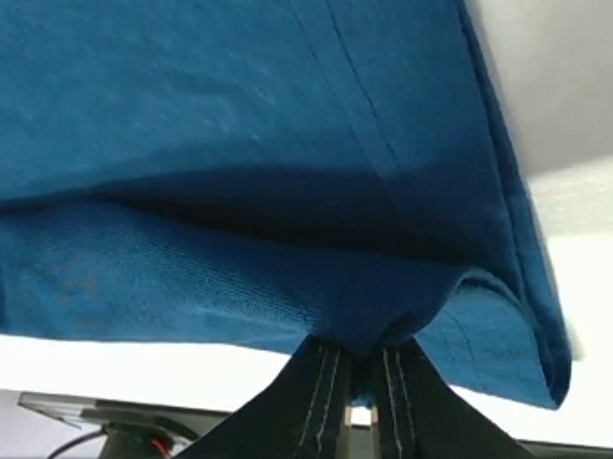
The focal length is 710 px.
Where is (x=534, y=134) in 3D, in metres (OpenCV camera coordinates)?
(0.038, -0.016, 0.117)

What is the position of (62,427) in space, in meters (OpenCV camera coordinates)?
(-0.328, 0.268, 0.982)

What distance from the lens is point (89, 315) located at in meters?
0.231

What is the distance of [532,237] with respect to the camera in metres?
0.144

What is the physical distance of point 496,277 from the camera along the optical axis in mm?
161

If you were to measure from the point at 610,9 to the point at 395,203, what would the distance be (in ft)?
0.224

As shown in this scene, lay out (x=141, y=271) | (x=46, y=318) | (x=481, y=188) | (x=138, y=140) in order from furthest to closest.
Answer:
(x=46, y=318) → (x=141, y=271) → (x=138, y=140) → (x=481, y=188)

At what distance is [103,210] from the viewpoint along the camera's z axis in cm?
20.2

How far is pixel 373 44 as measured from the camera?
109 mm

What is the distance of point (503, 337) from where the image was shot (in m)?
0.184

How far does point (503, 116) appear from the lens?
0.379 feet

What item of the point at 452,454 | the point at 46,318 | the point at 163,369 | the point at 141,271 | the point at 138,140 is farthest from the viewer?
the point at 163,369

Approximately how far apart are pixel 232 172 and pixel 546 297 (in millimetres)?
79

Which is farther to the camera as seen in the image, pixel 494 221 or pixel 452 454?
pixel 494 221

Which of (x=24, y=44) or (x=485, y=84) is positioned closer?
(x=485, y=84)

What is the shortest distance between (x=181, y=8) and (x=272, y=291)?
2.58 inches

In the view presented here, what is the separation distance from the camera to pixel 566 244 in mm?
146

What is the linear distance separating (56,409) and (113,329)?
0.675m

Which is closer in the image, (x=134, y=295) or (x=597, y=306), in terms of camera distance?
(x=597, y=306)

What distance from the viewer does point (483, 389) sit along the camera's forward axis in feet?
0.735

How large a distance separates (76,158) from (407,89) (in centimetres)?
10.3

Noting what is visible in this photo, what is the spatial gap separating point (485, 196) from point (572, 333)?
7.1cm

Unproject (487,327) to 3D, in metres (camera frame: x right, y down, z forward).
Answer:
(0.047, 0.026, 0.181)
